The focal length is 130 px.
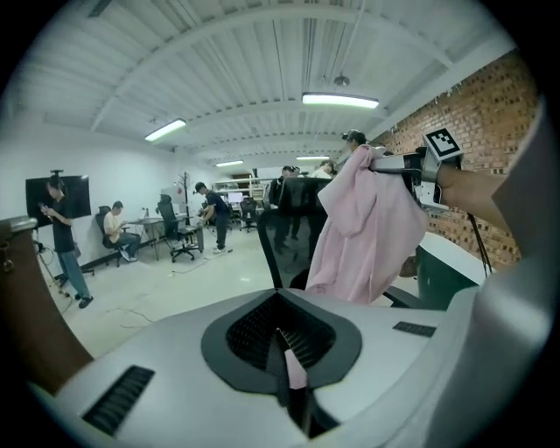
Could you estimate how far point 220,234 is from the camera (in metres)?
2.56

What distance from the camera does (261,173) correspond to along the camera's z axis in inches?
179.28

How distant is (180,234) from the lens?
79.16 inches

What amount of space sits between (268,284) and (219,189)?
14.035 feet

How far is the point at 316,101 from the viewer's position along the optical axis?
151.6 cm

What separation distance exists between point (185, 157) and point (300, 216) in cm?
496.7

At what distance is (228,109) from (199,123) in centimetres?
73.3

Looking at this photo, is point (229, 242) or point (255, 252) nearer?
point (255, 252)

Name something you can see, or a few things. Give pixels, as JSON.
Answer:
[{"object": "hanging clothing", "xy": [368, 219]}]

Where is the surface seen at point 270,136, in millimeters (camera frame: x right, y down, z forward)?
(-189, -2556, 3581)

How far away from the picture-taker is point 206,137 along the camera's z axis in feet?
10.55

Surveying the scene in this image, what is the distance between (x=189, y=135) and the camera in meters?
2.85

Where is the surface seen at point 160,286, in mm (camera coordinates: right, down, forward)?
(-1536, 872, 1293)

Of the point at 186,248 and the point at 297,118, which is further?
the point at 297,118

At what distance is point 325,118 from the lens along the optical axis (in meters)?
2.54

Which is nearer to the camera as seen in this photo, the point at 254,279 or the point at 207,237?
the point at 254,279

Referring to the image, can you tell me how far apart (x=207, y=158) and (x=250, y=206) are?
115.46 inches

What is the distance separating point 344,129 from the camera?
296.4 cm
